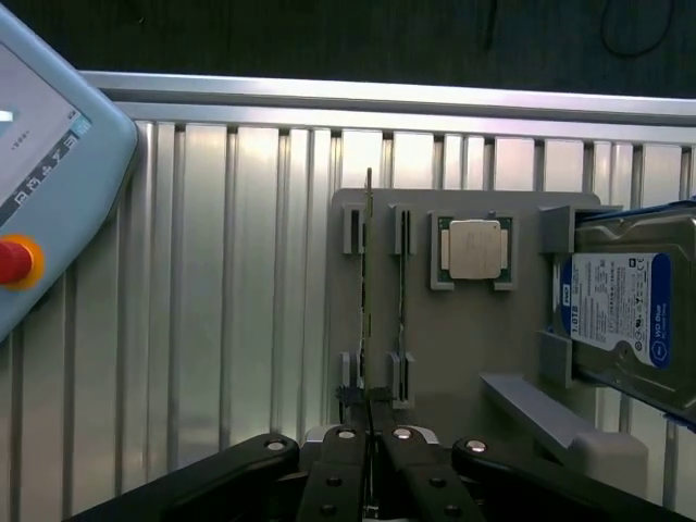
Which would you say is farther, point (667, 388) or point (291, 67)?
point (291, 67)

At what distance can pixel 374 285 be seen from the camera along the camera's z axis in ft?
1.06

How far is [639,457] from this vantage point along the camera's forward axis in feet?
0.63

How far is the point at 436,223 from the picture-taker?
31.4cm

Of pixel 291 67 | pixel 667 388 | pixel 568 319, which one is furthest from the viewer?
pixel 291 67

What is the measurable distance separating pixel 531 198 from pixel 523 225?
0.02 meters

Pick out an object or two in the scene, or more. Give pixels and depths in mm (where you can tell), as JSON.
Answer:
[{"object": "teach pendant", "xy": [45, 162], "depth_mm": 292}, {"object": "processor", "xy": [474, 248], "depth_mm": 312}, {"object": "hard drive", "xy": [620, 306], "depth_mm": 246}, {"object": "holder", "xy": [456, 359], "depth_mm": 327}, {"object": "ram", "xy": [369, 283]}, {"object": "red button", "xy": [10, 262]}]

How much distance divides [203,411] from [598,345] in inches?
11.14

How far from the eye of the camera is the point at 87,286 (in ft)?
1.07

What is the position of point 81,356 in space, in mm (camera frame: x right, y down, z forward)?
(-205, 69, 326)

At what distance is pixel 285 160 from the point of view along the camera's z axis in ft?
1.09

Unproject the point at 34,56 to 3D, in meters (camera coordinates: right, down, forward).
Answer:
(-0.212, -0.143, 0.288)

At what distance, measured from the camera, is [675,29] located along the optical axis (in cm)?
122.8

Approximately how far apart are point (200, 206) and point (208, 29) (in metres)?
1.06

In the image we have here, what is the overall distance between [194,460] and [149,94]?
0.28 metres

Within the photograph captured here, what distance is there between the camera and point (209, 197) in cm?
32.7

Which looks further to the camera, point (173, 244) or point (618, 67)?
point (618, 67)

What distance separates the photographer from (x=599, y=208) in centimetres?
28.9
